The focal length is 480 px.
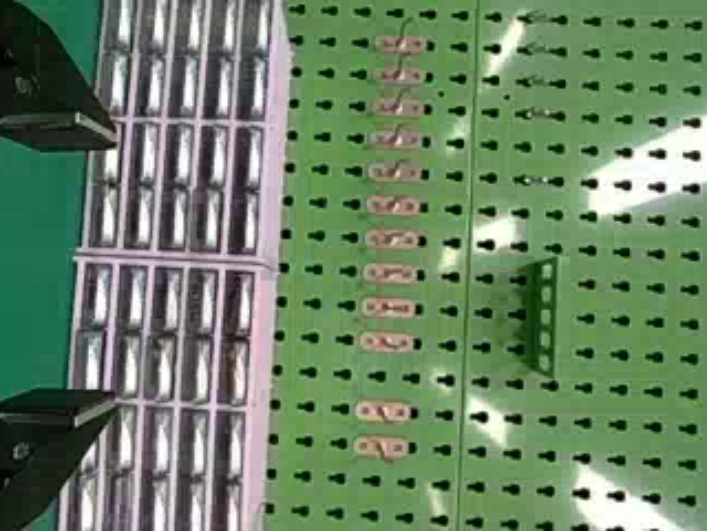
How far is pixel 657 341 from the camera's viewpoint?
70.8cm

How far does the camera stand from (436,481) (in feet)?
2.251

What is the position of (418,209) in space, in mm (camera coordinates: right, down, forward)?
(95, -83, 714)

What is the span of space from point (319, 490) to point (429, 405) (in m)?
0.199

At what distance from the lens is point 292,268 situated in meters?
0.701

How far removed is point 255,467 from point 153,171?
37.9cm

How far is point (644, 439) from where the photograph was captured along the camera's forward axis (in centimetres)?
69.7

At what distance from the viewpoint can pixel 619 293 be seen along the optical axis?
2.337 feet

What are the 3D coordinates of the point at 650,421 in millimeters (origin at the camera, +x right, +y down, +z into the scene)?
(423, 223, 699)

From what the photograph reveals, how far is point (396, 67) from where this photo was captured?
72.7cm

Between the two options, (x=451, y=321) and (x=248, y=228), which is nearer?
(x=248, y=228)

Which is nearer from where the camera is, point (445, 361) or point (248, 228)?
point (248, 228)

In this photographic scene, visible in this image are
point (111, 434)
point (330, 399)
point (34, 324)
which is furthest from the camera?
point (330, 399)

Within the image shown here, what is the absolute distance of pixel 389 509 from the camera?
26.73 inches

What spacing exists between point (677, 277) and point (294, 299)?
55.7cm

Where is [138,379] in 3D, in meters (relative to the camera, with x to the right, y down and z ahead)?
(-0.247, 0.130, 0.530)

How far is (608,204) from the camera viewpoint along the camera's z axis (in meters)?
0.722

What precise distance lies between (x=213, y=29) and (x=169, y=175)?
18.5cm

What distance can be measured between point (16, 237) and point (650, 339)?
81.0cm

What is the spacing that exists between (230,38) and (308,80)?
17.9 centimetres

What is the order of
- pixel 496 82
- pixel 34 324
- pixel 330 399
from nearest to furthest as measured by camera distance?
pixel 34 324 < pixel 330 399 < pixel 496 82

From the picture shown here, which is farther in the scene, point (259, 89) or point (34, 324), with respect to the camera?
point (259, 89)

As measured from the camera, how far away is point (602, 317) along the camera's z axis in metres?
0.709
